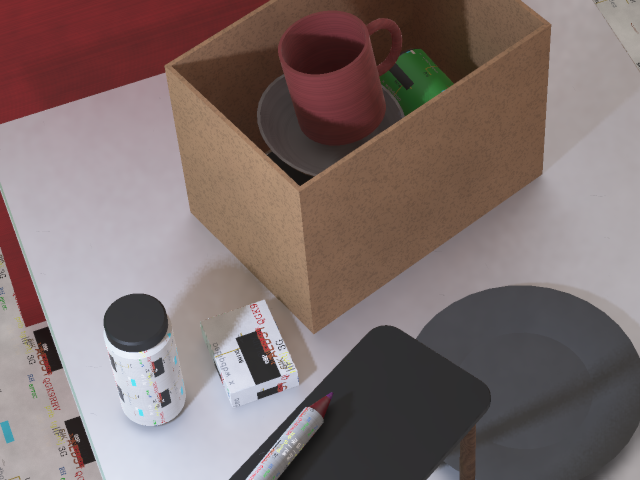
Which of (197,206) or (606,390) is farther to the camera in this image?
(197,206)

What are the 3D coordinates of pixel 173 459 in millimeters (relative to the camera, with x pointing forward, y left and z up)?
(1760, 135, -203)

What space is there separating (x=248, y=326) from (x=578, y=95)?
45.3cm

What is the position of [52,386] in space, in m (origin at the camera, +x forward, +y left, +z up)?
(2.689, 0.378, -0.207)

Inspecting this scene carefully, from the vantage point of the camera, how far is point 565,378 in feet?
5.857

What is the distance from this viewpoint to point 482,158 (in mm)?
1838

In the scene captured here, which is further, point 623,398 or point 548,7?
point 548,7

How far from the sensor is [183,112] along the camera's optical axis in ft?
5.869

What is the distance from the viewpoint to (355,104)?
1.760 m

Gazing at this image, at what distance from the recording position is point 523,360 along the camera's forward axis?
70.86 inches

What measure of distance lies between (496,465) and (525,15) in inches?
16.55

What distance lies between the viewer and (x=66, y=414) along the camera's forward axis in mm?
2659

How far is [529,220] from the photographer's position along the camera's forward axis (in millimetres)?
1905

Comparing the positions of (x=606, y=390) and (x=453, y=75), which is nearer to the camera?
(x=606, y=390)

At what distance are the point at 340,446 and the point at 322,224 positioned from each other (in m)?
0.290

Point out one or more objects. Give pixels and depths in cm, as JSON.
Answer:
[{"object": "jar", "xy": [144, 359], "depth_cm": 168.9}, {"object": "mug", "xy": [344, 91], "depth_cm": 174.2}]

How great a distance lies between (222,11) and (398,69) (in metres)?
0.588

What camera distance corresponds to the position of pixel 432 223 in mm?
1853
